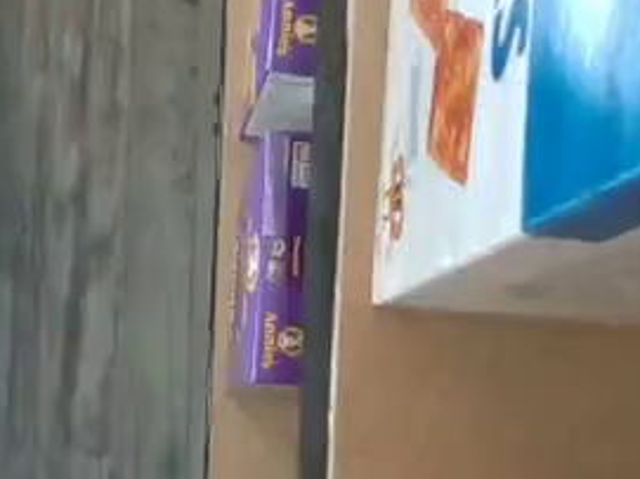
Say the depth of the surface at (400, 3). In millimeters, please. 320
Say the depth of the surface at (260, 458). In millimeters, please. 975
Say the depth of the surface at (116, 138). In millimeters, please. 1065
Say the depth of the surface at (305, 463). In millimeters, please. 371
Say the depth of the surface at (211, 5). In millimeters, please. 1086
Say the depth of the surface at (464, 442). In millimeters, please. 325
